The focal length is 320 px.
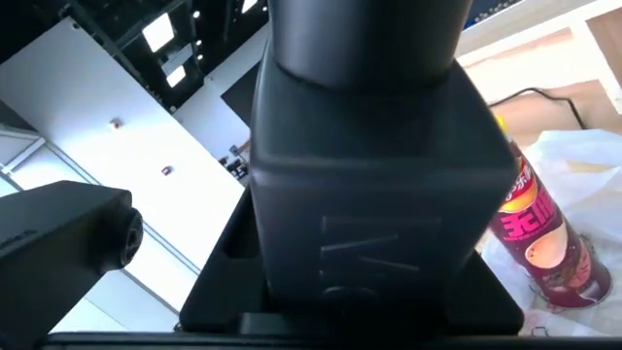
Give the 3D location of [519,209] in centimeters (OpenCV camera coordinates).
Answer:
(18.5, 3.2, 27.8)

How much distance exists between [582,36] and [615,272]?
0.320m

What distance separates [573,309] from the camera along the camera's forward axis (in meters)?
0.284

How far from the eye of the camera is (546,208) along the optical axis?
28.1 cm

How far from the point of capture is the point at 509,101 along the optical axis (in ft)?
2.297

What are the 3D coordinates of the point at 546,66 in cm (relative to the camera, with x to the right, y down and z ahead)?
(43.7, -19.7, 58.0)

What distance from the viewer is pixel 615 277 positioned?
0.895 feet

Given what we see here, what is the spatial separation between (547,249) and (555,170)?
11.8 centimetres

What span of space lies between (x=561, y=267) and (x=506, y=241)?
1.90 inches

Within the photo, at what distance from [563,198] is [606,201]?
0.039m

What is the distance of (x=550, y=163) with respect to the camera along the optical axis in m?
0.360

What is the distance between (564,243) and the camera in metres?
0.284

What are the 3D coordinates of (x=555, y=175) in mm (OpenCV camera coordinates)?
(277, 3, 355)

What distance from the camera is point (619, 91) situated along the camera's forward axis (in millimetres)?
440

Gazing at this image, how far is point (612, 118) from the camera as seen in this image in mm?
462

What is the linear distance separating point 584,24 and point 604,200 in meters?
0.252

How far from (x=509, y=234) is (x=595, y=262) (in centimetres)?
7.7

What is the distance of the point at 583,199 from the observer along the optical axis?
32.8 centimetres
